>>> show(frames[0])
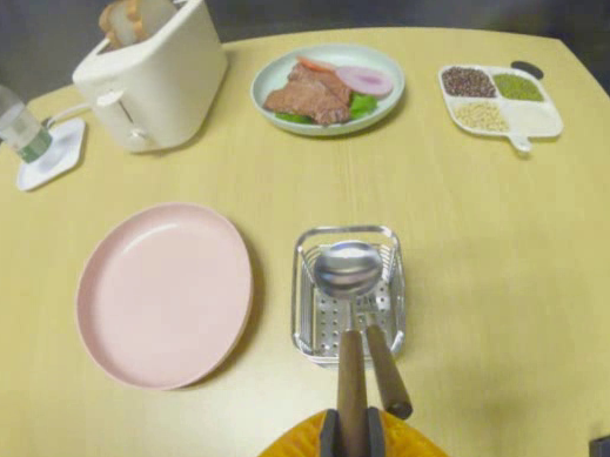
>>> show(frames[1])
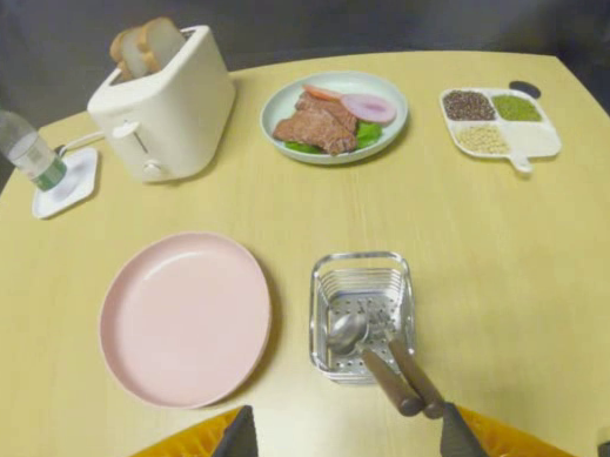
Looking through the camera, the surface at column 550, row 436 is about 24.5 cm away.
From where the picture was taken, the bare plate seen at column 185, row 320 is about 39.2 cm away.
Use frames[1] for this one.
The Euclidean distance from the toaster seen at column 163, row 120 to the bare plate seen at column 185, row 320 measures 26.2 cm.
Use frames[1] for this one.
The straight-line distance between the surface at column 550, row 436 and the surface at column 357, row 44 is 79.9 cm.
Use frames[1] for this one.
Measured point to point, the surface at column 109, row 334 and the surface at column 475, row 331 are 38.9 cm apart.
